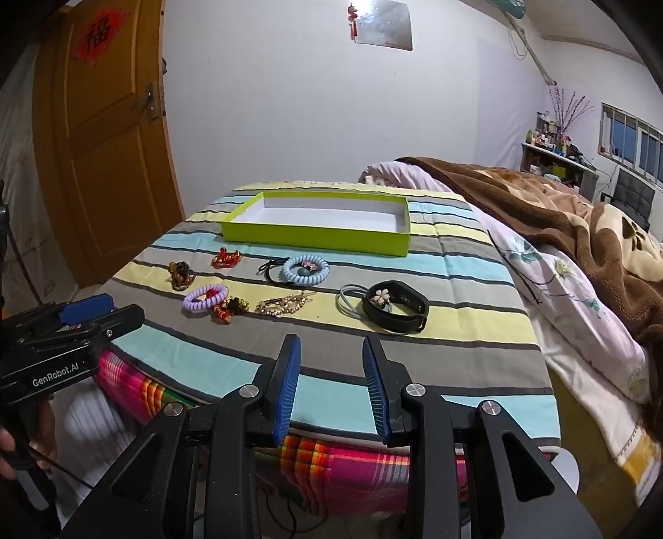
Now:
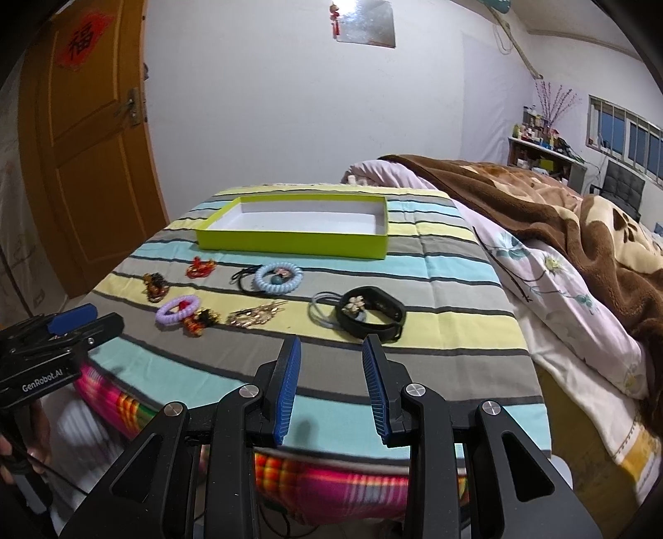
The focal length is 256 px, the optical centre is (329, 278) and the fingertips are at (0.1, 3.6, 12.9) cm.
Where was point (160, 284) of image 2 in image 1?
[185, 273]
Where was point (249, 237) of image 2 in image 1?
[274, 230]
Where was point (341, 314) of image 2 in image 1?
[368, 305]
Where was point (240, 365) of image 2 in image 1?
[270, 351]
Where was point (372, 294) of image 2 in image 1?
[397, 288]
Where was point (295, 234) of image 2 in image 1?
[320, 230]
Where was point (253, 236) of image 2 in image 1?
[278, 230]
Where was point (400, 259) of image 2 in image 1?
[420, 257]
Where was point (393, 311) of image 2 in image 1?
[417, 305]
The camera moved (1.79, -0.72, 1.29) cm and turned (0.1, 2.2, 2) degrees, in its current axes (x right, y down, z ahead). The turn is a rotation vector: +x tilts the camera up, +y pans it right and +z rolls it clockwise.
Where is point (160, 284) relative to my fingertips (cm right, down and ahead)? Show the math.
Match in image 1: (185, 273)
Lens distortion: too large to triangulate
Estimated depth ≈ 27.4 cm
Right of the camera ≈ -21.6 cm
Down from the camera ≈ 0.8 cm
Offset = (right, down, depth) - fingertips = (-21.6, 0.8, 27.4) - (0.1, 3.6, 12.9) = (-21.7, -2.8, 14.5) cm
Between the fingers? no
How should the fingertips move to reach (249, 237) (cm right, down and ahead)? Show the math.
Match in image 1: (274, 230)
Lens distortion: too large to triangulate
Estimated depth ≈ 32.7 cm
Right of the camera ≈ -10.7 cm
Down from the camera ≈ -5.5 cm
Offset = (right, down, depth) - fingertips = (-10.7, -5.5, 32.7) - (0.1, 3.6, 12.9) = (-10.8, -9.1, 19.8) cm
Between the fingers? no
